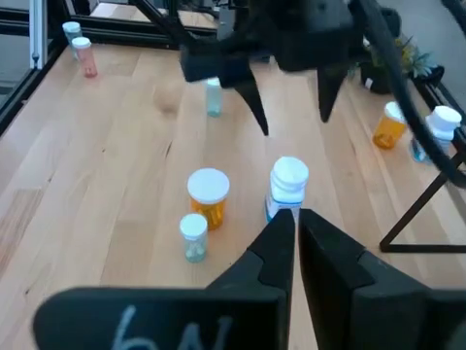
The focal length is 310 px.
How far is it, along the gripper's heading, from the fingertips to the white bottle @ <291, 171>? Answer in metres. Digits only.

0.23

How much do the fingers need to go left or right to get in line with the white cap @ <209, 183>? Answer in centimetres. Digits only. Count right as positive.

-7

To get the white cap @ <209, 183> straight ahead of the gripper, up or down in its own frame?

down

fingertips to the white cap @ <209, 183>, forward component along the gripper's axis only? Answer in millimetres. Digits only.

222

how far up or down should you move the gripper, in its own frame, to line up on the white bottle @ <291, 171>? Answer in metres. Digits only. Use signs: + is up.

-0.06

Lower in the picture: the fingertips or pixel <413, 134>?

the fingertips

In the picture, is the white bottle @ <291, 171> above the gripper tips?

yes

